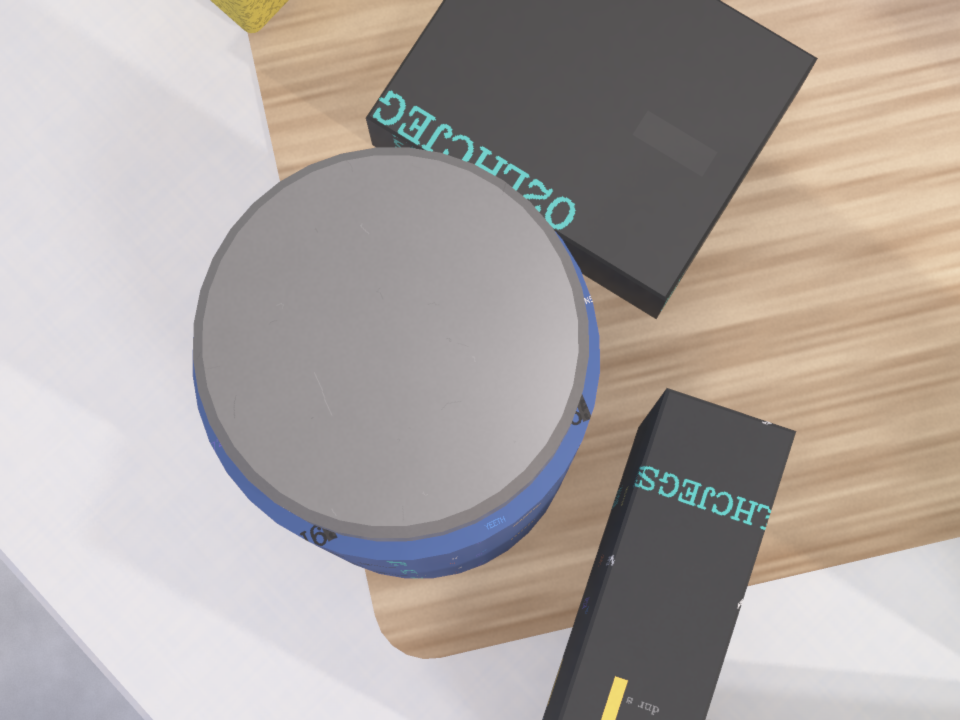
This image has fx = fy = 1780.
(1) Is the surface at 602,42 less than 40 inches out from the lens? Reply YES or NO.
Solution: YES
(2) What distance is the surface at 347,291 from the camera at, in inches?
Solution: 12.5 inches
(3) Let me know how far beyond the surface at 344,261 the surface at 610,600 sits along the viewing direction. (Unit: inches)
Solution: 2.1 inches
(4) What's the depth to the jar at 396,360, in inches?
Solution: 12.4 inches
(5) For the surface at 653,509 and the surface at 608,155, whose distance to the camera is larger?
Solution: the surface at 608,155
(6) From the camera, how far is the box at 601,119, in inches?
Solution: 17.3 inches
